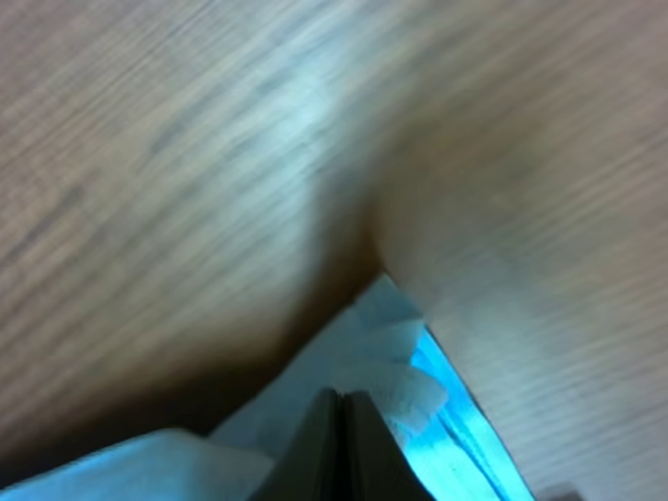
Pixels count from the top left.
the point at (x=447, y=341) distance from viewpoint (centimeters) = 17.5
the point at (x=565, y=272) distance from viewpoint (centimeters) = 16.2
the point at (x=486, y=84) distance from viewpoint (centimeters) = 14.5
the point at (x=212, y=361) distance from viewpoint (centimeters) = 18.7
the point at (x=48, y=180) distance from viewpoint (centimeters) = 16.9
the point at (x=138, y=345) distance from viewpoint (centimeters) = 18.8
